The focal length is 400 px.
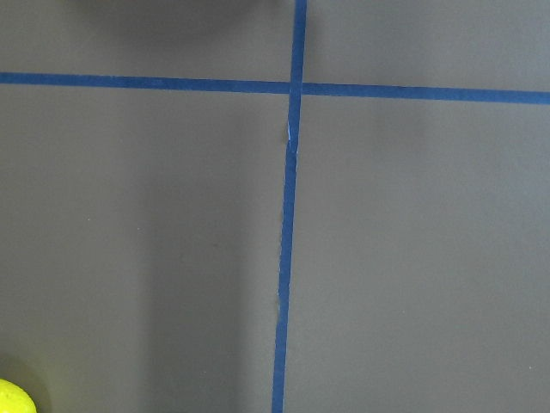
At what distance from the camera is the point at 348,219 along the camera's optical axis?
341 mm

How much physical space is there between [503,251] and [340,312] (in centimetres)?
14.7

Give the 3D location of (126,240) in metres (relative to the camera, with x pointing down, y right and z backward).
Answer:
(0.031, -0.133, -0.355)

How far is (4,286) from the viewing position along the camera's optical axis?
364 millimetres

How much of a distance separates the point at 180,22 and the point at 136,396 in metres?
0.33

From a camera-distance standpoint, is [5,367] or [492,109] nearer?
[492,109]

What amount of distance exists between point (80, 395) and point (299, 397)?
20.2 centimetres

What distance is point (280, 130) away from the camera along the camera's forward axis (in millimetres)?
341

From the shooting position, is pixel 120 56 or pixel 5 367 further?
pixel 5 367

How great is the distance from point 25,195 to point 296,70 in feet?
0.87

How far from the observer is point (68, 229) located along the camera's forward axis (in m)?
0.36

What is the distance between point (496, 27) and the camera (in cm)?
32.5

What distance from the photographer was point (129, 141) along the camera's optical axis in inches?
13.77

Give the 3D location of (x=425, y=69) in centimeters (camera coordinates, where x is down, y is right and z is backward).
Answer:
(-11.3, 12.5, -33.1)

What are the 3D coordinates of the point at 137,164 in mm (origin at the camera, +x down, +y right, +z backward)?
(-36, -122, -350)

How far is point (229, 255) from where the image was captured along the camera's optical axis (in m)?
0.35

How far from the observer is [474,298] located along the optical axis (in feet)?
1.11

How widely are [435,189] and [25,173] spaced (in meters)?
0.36

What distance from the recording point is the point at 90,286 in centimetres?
35.9

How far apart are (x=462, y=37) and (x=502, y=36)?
0.03m

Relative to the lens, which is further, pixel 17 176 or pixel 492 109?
pixel 17 176
